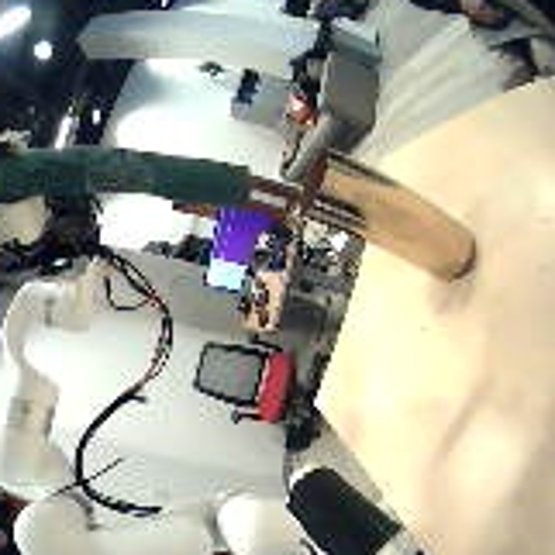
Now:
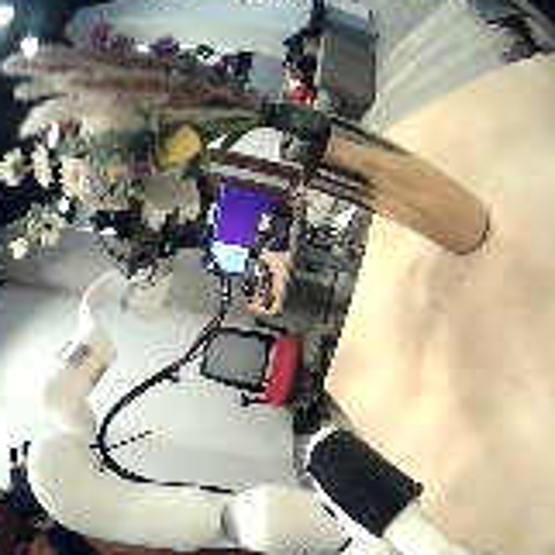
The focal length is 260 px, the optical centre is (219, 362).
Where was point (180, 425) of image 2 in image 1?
[175, 437]
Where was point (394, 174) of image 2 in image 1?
[386, 206]
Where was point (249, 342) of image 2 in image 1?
[243, 359]
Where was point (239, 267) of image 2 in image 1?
[236, 284]
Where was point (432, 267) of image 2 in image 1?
[421, 294]
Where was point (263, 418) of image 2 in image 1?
[257, 431]
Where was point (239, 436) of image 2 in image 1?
[233, 447]
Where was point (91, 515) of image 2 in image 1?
moved
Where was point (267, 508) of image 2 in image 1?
[255, 523]
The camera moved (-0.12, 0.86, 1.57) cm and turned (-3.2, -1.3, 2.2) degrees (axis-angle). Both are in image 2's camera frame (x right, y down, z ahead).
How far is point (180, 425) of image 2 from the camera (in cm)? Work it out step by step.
In image 1: (175, 437)
Lens distortion: small
With the camera's turn undone = (175, 437) rotated by (3.2, 1.3, -2.2) degrees = (184, 423)
Parallax in x = 184 - 180 = 4 px, too small to triangulate
Depth: about 213.2 cm
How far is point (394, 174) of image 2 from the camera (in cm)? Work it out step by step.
In image 1: (386, 206)
Lens distortion: too large to triangulate
Depth: about 22.7 cm
